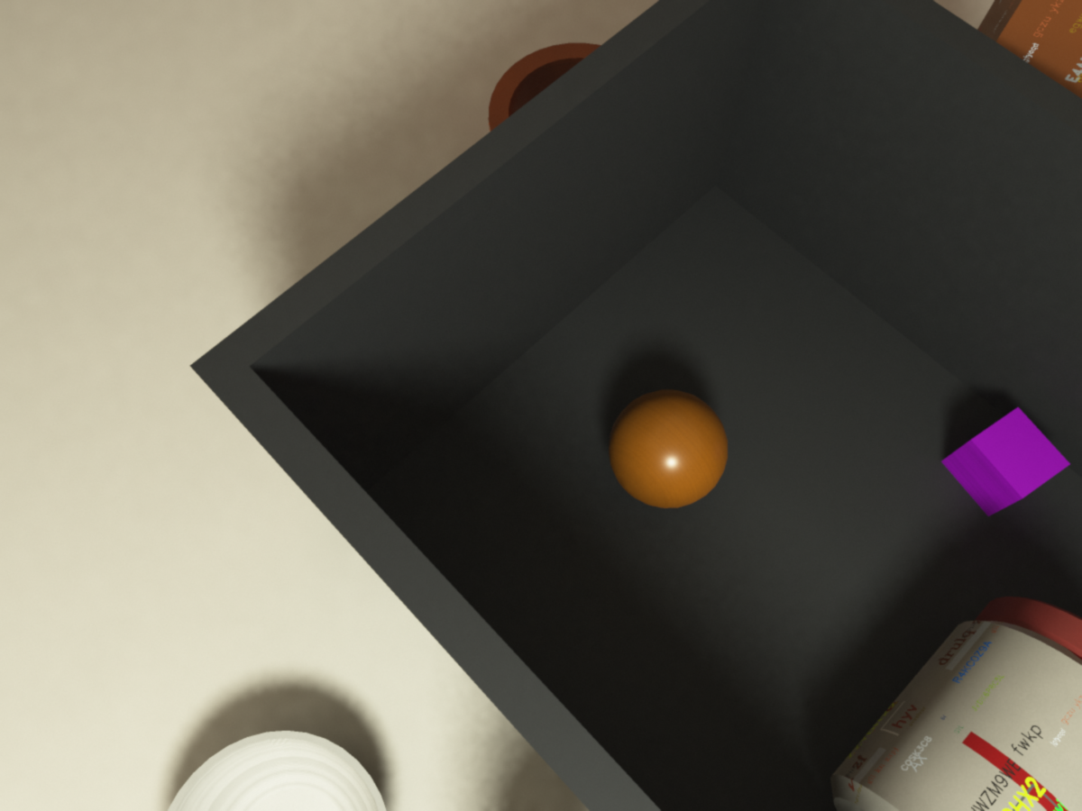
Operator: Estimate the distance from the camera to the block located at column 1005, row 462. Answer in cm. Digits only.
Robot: 40.9
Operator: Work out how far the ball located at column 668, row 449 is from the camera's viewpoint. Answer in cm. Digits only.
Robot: 39.0
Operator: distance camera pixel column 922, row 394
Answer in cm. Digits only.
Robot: 45.8
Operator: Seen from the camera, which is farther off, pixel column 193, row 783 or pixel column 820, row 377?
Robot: pixel column 820, row 377
